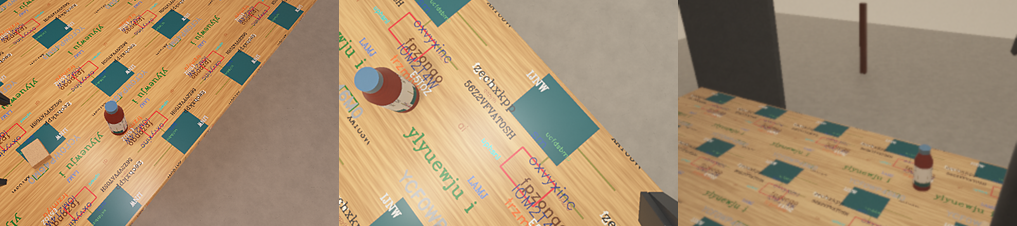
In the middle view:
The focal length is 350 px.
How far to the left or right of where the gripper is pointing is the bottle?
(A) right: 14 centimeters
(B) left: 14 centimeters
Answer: B
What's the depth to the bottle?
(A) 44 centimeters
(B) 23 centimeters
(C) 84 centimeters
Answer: A
